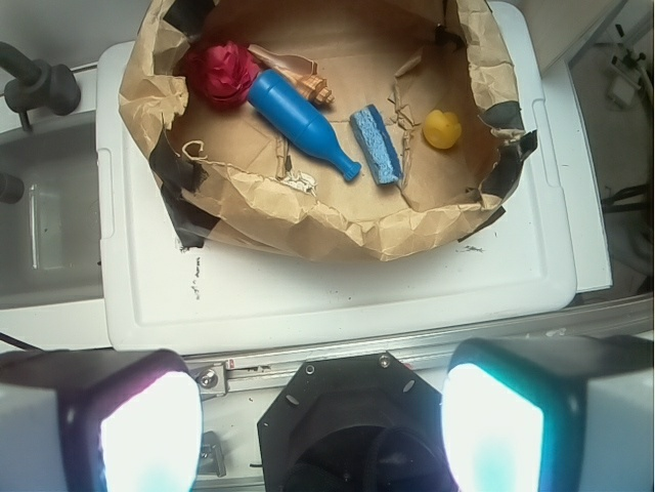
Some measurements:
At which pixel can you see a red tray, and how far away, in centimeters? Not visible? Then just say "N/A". N/A
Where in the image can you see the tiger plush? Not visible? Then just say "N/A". N/A
